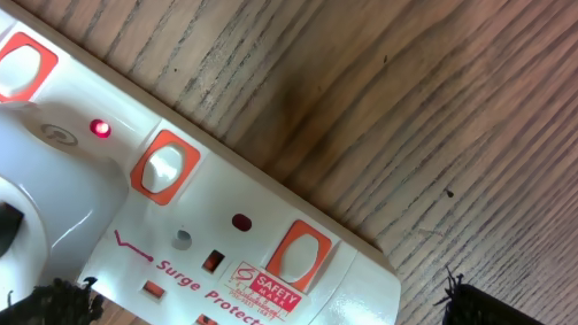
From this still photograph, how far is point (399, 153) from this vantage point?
0.144 meters

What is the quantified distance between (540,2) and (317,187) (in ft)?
0.331

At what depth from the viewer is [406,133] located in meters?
0.143

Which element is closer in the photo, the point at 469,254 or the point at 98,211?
the point at 98,211

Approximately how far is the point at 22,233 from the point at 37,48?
0.200ft

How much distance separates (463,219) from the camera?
0.495 feet

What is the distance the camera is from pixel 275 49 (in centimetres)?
13.5

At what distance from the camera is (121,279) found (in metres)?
0.129

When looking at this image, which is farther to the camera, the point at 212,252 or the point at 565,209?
the point at 565,209

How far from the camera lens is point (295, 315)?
0.129m

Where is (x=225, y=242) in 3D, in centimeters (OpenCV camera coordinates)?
(-2.1, 2.7, 12.5)

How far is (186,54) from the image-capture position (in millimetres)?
134

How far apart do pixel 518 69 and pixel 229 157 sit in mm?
109

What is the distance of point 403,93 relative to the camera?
13.9cm

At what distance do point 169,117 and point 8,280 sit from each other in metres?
0.066

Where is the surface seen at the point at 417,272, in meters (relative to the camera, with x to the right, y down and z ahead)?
(0.053, 0.046, 0.156)

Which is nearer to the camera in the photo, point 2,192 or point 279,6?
point 2,192

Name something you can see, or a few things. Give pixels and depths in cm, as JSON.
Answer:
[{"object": "red lamp", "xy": [100, 130], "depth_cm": 11.5}, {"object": "socket", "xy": [179, 291], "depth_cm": 12.8}]
